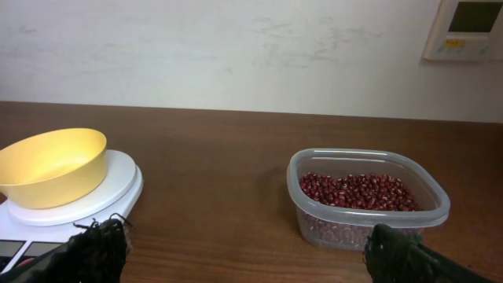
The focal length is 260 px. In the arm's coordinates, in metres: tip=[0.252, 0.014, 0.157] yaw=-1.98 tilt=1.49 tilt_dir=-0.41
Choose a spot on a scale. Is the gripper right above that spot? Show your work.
Scale: pixel (35, 229)
Where the gripper would land: below the image
Error right in the image ≈ -0.230 m
Error up in the image ≈ 0.126 m
Image right, in the arm's axes = (cos(yaw), sin(yaw)) = (cos(-1.98), sin(-1.98)) = (-0.398, -0.917)
Image up, in the arm's axes = (-sin(yaw), cos(yaw)) = (0.917, -0.398)
Move = error right × image right + error up × image up = -0.230 × (-0.398, -0.917) + 0.126 × (0.917, -0.398) = (0.207, 0.161) m
Target = tip + move = (0.252, 0.014) + (0.207, 0.161) = (0.459, 0.175) m
Distance to move = √(0.207² + 0.161²) = 0.262 m
Lined up (within 0.02 m)? 0.262 ≥ 0.02, so no
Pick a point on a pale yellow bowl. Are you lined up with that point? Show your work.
Pale yellow bowl: pixel (53, 163)
Where the gripper would land: below the image
Error right in the image ≈ -0.264 m
Error up in the image ≈ 0.215 m
Image right, in the arm's axes = (cos(yaw), sin(yaw)) = (cos(-1.98), sin(-1.98)) = (-0.398, -0.917)
Image up, in the arm's axes = (-sin(yaw), cos(yaw)) = (0.917, -0.398)
Move = error right × image right + error up × image up = -0.264 × (-0.398, -0.917) + 0.215 × (0.917, -0.398) = (0.302, 0.157) m
Target = tip + move = (0.252, 0.014) + (0.302, 0.157) = (0.554, 0.171) m
Distance to move = √(0.302² + 0.157²) = 0.340 m
Lined up (within 0.02 m)? 0.340 ≥ 0.02, so no
